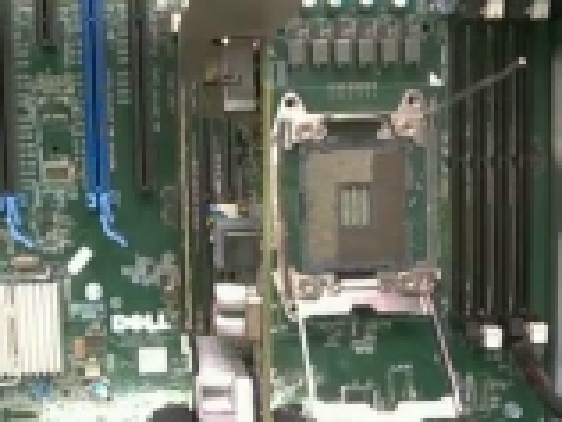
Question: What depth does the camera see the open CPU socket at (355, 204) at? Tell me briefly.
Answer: Roughly 33.3 centimetres from the viewpoint.

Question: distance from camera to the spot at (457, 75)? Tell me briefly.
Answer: Roughly 33.5 centimetres.

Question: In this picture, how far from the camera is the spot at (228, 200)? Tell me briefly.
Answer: Depth: 32.0 centimetres.

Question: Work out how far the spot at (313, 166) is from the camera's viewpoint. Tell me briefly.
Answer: 32.8 centimetres, roughly.

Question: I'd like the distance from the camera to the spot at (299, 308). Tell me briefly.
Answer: Depth: 32.0 centimetres.

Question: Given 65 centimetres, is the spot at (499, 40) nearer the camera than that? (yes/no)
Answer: yes

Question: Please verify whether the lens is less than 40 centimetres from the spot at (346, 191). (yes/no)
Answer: yes

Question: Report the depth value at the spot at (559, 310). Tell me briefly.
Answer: Approximately 34.6 centimetres.

